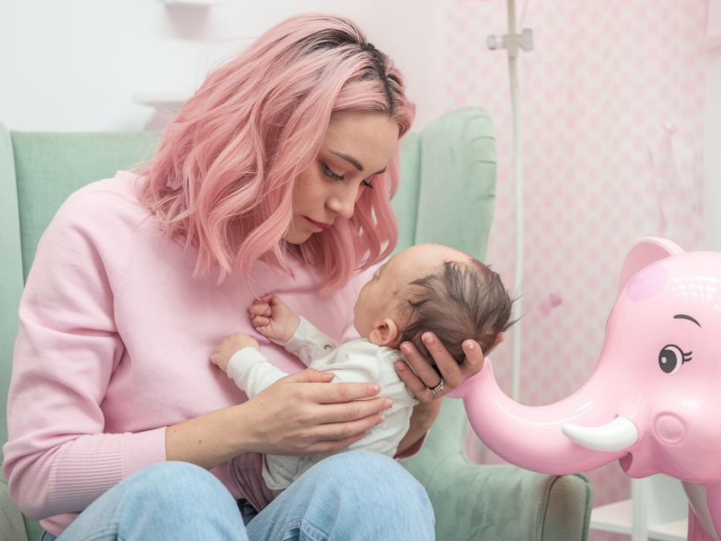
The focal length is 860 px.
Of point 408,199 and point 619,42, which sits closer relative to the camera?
point 408,199

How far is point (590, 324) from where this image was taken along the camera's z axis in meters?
1.86

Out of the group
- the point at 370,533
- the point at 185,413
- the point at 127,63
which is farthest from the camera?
the point at 127,63

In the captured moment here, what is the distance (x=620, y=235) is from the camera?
1818 mm

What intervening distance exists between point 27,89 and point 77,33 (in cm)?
14

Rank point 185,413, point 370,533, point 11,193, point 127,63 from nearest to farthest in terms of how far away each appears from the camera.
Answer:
point 370,533, point 185,413, point 11,193, point 127,63

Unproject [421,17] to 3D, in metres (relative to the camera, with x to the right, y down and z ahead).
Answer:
(0.15, -0.60, 2.03)

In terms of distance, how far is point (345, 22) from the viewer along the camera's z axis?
1056 millimetres

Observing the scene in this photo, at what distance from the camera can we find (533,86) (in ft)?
6.47

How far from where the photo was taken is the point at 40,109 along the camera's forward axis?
64.6 inches

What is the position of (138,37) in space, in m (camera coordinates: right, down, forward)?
(-0.43, -0.45, 1.70)

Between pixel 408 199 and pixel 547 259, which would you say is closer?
pixel 408 199

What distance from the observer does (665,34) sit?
1757mm

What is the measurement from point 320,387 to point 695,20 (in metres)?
1.28

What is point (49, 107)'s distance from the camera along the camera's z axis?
1646 millimetres

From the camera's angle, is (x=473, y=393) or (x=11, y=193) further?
(x=11, y=193)

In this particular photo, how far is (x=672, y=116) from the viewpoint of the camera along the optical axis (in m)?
1.76

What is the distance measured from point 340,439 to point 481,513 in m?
0.28

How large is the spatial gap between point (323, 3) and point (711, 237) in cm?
98

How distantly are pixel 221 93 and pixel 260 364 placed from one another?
32 cm

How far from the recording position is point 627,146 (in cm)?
180

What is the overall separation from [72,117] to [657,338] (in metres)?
1.19

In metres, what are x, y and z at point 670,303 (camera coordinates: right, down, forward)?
(0.35, 0.04, 0.93)
